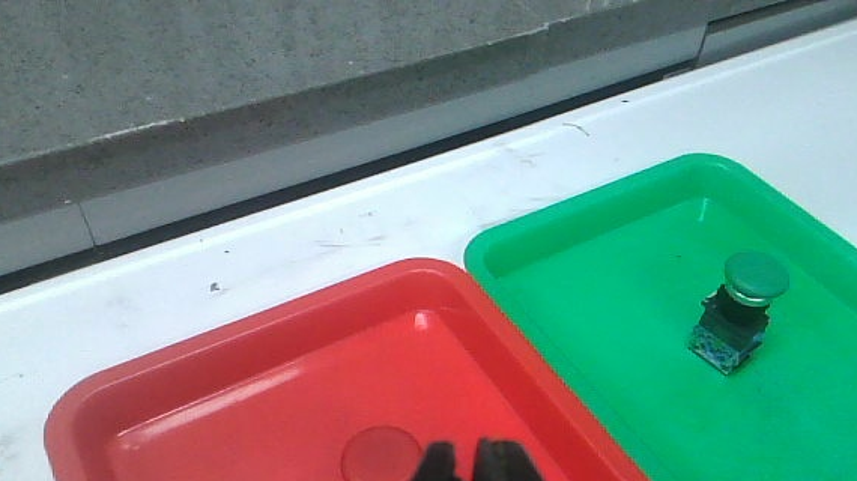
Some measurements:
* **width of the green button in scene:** 0.036 meters
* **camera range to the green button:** 0.431 meters
